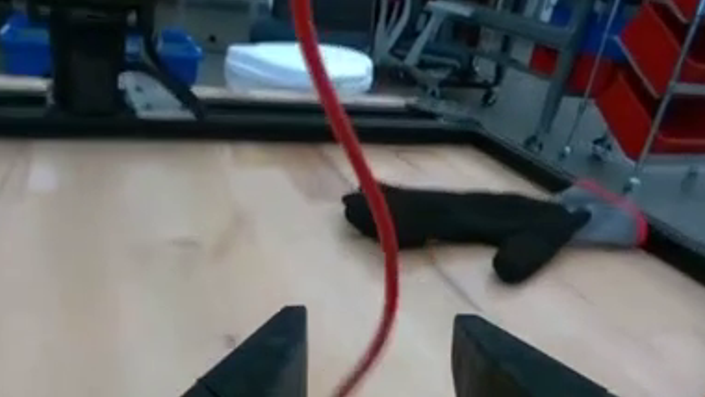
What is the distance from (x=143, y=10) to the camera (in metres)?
0.44

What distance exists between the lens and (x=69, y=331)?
0.820ft

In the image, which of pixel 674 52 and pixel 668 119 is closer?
pixel 674 52

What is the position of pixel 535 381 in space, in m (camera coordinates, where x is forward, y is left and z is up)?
(0.077, -0.024, -0.024)

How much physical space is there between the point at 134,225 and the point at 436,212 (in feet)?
0.63

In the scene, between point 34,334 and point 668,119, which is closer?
point 34,334

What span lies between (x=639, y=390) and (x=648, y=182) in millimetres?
3372

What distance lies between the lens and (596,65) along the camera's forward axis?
10.154ft

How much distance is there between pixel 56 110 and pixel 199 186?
14.1 centimetres

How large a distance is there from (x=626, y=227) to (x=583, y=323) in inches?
5.23

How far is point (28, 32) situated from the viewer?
1.69 meters

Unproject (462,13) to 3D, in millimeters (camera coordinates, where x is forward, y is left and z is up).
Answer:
(3373, -598, 1005)

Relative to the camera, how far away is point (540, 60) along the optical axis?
11.434ft

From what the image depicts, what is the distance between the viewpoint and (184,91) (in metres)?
0.49

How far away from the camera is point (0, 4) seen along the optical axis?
2.69m

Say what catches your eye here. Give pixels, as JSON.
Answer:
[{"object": "thin red cord", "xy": [383, 217]}]

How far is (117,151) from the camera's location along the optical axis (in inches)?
17.71

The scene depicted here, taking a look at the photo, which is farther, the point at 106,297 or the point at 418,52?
the point at 418,52
